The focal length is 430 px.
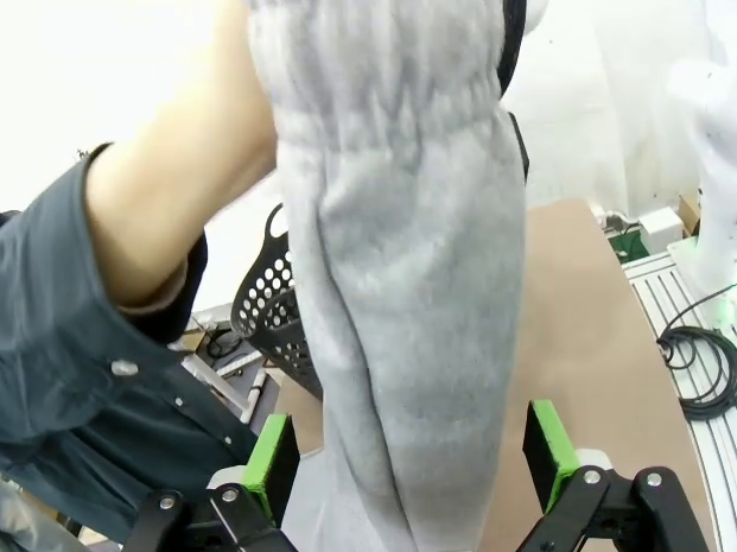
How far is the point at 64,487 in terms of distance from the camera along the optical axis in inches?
15.63

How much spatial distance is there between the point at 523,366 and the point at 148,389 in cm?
51.6

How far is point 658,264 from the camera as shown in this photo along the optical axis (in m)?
0.716

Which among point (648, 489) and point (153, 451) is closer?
point (648, 489)

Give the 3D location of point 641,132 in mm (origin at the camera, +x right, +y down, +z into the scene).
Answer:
(1117, -587, 1439)

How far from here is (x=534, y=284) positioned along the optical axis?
63.9cm

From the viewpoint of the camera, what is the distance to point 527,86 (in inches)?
56.66

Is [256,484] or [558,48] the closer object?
[256,484]

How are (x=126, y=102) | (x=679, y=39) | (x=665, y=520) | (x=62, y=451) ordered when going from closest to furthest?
1. (x=665, y=520)
2. (x=62, y=451)
3. (x=679, y=39)
4. (x=126, y=102)

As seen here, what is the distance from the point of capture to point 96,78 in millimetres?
1552

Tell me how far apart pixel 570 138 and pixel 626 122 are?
0.255 meters

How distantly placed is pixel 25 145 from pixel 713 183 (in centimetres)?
282.2

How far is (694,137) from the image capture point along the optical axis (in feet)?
1.647

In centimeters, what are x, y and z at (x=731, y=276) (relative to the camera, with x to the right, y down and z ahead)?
(62.3, -0.1, 54.6)

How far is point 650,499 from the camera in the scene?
0.073 meters

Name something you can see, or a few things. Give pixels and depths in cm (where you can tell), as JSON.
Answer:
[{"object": "basket", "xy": [275, 310], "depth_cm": 66.7}, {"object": "pants", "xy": [400, 286]}]

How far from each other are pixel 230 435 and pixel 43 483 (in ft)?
0.978

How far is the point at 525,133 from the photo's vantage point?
5.131 feet
